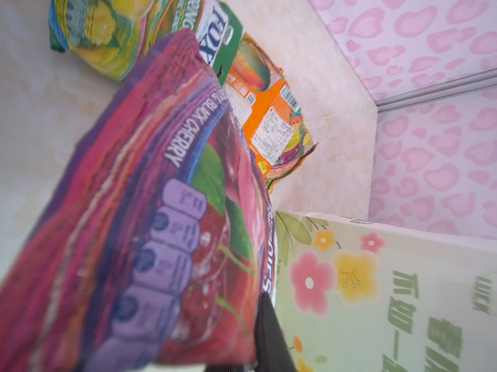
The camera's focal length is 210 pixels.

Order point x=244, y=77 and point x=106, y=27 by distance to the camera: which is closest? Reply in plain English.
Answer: Looks like point x=106, y=27.
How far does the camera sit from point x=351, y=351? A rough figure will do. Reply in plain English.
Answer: Roughly 197 mm.
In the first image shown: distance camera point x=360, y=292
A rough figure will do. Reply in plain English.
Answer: Roughly 204 mm from the viewpoint.
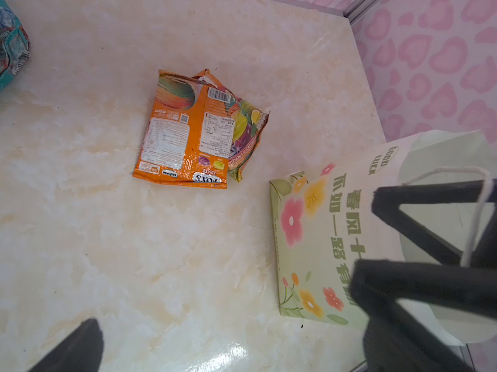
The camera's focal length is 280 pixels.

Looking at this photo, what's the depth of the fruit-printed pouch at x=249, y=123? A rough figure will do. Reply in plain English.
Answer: Depth: 450 mm.
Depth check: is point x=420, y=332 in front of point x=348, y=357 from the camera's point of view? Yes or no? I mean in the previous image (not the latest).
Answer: yes
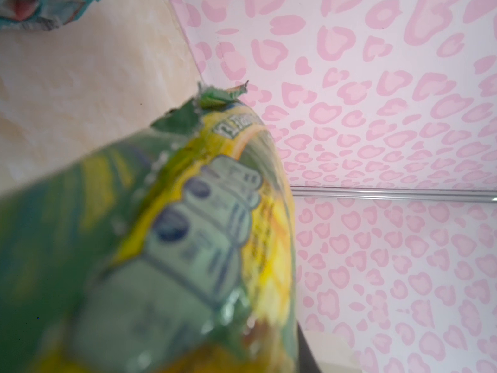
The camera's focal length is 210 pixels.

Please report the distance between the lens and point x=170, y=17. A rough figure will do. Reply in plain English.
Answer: That's 289 mm.
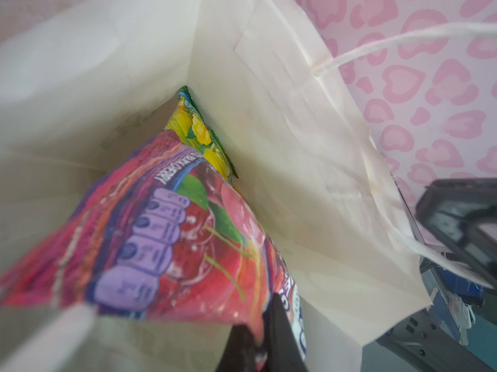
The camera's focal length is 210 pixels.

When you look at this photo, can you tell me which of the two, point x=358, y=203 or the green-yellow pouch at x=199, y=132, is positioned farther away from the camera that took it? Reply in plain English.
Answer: The green-yellow pouch at x=199, y=132, it's more distant.
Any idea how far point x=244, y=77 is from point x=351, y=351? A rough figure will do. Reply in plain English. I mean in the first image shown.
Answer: Looks like 293 mm.
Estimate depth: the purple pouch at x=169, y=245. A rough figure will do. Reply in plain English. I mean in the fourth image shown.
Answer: Roughly 62 mm from the viewpoint.
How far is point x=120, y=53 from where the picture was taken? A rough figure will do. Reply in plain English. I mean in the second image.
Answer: I'd estimate 406 mm.
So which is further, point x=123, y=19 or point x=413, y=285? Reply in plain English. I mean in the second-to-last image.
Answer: Farther: point x=413, y=285
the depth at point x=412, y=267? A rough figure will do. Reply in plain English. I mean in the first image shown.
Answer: 184 mm.
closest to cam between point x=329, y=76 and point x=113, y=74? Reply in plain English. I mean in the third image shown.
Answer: Point x=113, y=74 is nearer the lens.
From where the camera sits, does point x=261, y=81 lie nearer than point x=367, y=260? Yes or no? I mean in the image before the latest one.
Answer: yes
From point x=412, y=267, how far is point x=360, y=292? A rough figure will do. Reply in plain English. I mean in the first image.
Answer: That's roughly 50 mm.
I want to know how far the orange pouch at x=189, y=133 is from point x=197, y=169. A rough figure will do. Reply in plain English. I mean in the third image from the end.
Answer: I get 50 mm.
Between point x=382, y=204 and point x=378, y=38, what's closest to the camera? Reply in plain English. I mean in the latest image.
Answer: Point x=382, y=204 is closer to the camera.
